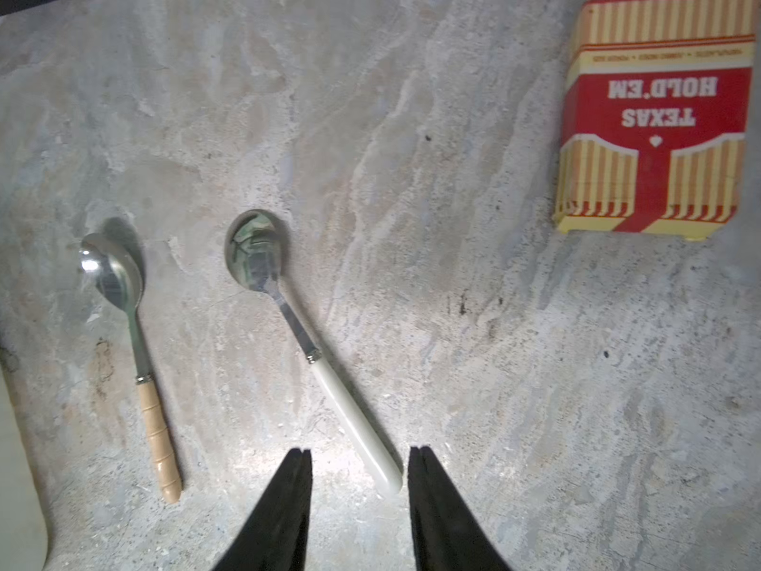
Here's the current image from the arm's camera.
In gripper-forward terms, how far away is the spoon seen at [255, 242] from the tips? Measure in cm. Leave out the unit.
11.7
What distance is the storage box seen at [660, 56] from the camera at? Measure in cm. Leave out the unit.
13.7
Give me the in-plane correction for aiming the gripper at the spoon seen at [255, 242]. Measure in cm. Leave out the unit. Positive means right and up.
(-5.9, +2.2)
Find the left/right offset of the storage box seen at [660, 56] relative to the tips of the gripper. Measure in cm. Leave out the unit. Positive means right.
+13.1
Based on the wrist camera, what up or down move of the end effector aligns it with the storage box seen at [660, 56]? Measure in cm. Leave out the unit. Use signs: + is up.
+10.7
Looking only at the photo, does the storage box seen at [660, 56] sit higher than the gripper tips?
yes
